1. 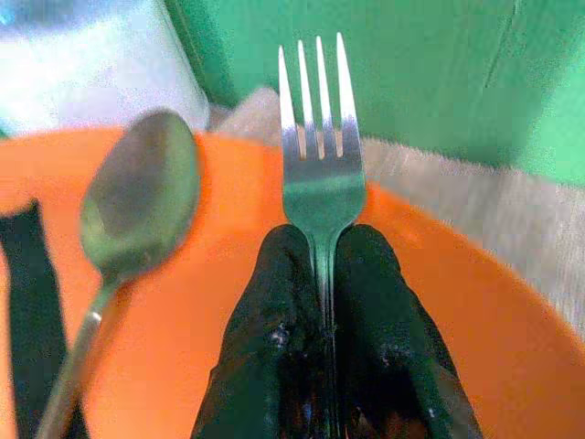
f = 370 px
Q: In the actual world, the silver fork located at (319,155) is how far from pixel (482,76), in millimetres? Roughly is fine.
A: The silver fork located at (319,155) and pixel (482,76) are 82 mm apart.
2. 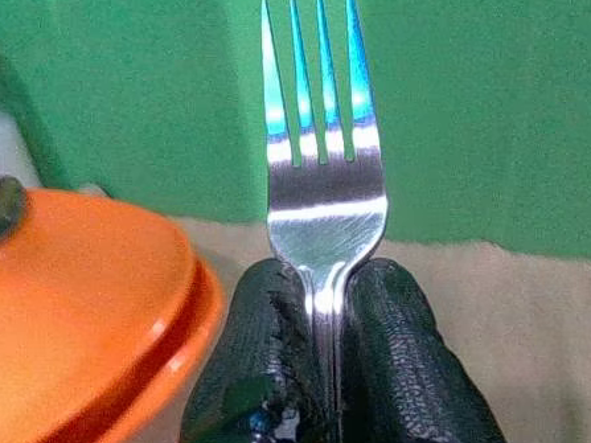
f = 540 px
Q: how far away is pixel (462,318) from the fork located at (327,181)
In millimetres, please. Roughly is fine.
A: The distance separating the fork located at (327,181) and pixel (462,318) is roughly 213 mm.
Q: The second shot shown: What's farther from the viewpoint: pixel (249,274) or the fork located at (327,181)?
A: Of pixel (249,274) and the fork located at (327,181), the one with the larger depth is the fork located at (327,181).
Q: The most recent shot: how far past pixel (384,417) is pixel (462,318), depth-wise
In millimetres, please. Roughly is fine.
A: From the viewpoint, pixel (462,318) is farther than pixel (384,417) by approximately 238 mm.
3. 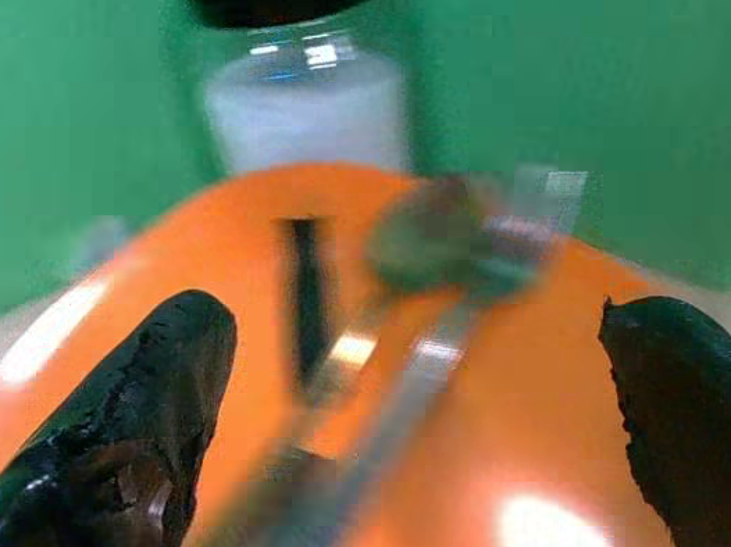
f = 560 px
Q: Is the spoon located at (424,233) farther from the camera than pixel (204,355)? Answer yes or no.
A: yes
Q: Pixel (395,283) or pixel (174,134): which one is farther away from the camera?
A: Of pixel (395,283) and pixel (174,134), the camera is farther from pixel (174,134).
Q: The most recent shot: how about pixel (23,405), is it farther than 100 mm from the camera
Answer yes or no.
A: yes
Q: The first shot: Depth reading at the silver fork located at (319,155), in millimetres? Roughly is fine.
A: The distance between the lens and the silver fork located at (319,155) is 108 mm.
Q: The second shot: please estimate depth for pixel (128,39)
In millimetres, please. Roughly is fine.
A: The depth of pixel (128,39) is 335 mm.
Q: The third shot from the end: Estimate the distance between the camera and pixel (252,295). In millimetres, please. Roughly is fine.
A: Measured from the camera, pixel (252,295) is 70 mm away.
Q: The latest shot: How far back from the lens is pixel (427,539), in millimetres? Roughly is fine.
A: The range from the camera to pixel (427,539) is 142 mm.
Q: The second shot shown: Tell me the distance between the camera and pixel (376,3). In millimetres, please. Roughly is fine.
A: The image puts pixel (376,3) at a depth of 272 mm.
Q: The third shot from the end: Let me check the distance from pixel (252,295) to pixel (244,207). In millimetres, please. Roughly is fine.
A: Taking depth into account, pixel (252,295) and pixel (244,207) are 55 mm apart.
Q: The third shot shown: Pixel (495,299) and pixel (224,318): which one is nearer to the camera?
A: From the camera's viewpoint, the closer of pixel (495,299) and pixel (224,318) is pixel (224,318).
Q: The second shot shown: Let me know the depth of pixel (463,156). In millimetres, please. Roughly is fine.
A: The camera depth at pixel (463,156) is 297 mm.
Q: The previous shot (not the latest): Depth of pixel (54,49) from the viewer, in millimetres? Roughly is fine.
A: The range from the camera to pixel (54,49) is 359 mm.
